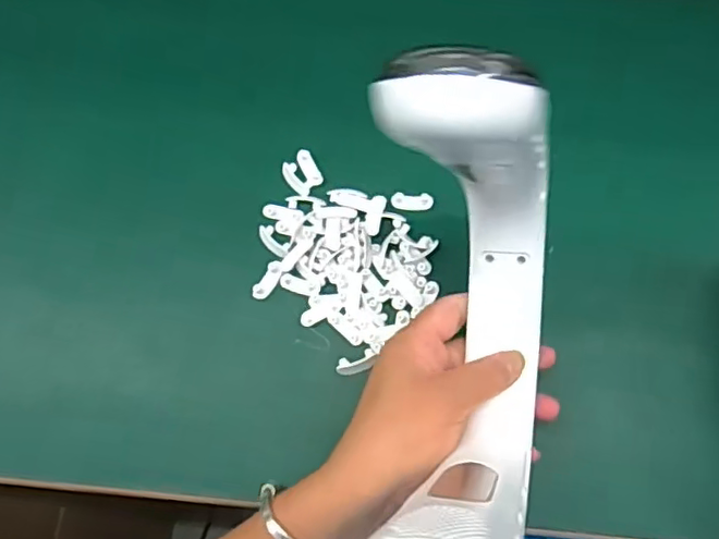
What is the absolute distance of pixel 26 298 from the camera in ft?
1.52

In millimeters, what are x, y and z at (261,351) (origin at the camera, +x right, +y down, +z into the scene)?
(-63, 54, 432)

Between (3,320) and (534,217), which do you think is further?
(3,320)

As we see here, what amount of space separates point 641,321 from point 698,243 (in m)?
0.08

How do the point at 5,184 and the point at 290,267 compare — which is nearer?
the point at 290,267

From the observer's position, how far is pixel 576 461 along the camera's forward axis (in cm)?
39.0

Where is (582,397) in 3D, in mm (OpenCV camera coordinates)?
(143, 82, 404)

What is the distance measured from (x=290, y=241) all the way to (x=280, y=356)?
77mm

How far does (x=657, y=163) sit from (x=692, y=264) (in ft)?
0.31

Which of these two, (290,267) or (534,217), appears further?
(290,267)

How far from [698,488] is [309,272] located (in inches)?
11.00

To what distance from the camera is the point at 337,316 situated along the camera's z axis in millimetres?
426

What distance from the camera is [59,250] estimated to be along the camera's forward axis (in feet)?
1.56

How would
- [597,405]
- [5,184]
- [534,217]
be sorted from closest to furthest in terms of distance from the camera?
[534,217], [597,405], [5,184]

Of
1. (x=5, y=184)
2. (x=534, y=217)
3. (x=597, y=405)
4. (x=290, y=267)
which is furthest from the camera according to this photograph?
(x=5, y=184)

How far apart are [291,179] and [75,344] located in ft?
0.60

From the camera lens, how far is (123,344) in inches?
17.81

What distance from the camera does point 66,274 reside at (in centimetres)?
47.1

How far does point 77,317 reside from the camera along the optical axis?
1.517 ft

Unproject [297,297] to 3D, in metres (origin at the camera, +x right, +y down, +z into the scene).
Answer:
(-0.040, 0.019, 0.437)

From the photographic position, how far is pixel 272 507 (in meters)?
0.33

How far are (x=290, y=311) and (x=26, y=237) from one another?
19.7 centimetres

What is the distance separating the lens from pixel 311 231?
44.3 cm
